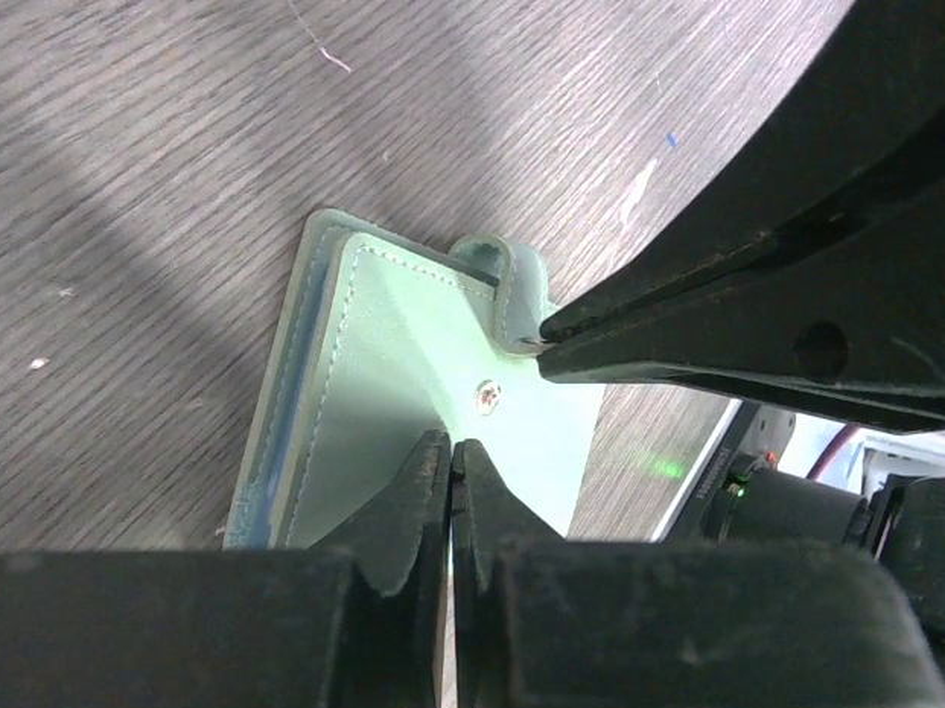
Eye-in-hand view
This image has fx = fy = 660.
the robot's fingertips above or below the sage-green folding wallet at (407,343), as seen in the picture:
Below.
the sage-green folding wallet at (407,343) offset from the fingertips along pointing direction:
1.1 centimetres.
